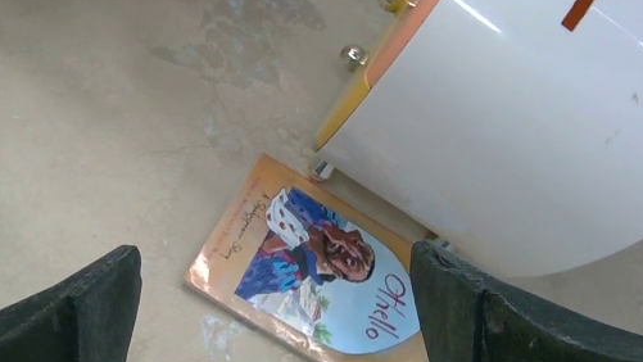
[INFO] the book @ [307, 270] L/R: right
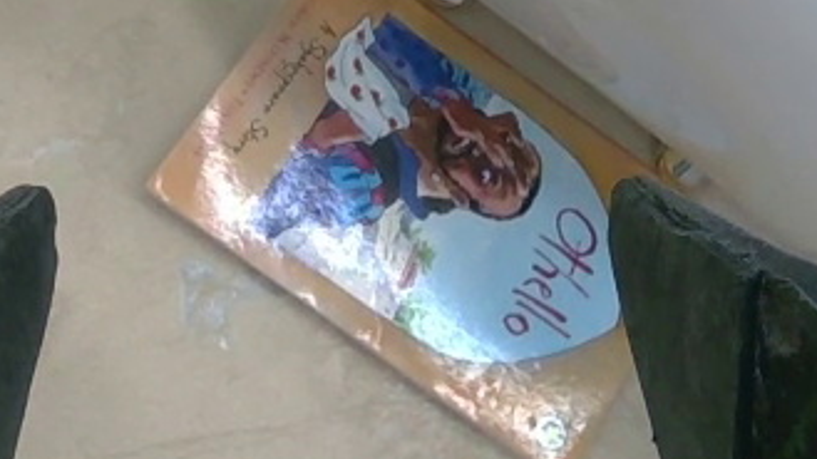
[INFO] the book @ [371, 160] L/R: right
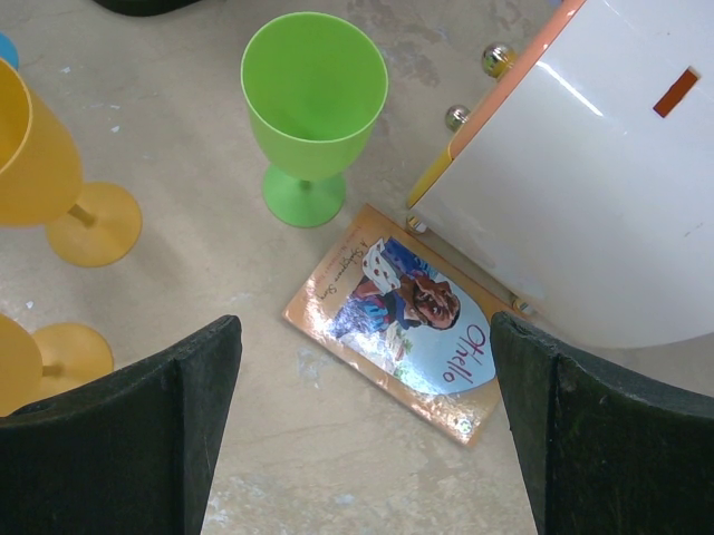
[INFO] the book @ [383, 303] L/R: right
